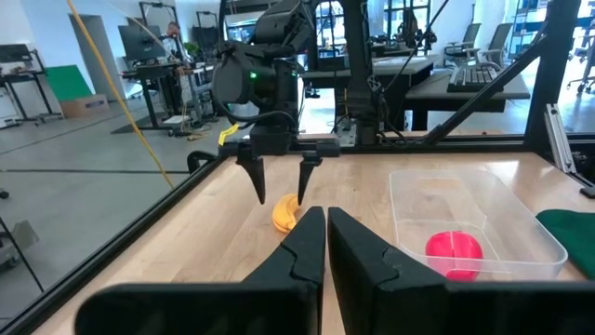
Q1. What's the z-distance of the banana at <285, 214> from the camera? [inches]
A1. It's roughly 18.1in from the lens.

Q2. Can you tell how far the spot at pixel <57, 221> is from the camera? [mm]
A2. It's 2287mm away.

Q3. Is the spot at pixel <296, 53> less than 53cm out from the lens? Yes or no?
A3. Yes.

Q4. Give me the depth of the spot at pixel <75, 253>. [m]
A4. The spot at pixel <75, 253> sits about 1.899m away.

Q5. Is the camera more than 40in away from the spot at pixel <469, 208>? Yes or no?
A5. No.

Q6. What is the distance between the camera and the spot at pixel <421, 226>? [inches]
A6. Approximately 17.5in.

